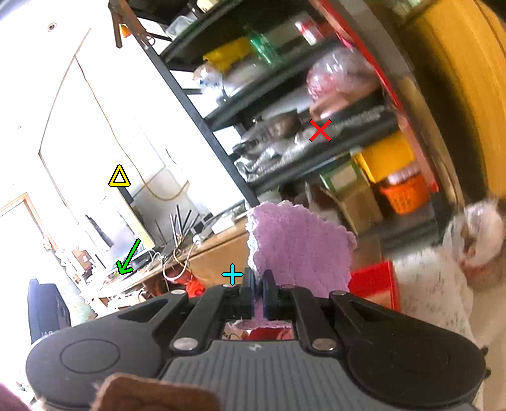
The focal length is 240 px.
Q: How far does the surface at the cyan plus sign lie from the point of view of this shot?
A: 0.99 m.
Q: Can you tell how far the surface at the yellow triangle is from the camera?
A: 1.43 m.
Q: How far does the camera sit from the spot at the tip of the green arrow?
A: 1.75 m.
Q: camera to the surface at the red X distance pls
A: 0.61 m.
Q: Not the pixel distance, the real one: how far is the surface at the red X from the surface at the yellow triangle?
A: 1.38 m.
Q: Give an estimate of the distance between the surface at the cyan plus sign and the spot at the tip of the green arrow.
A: 1.30 m.
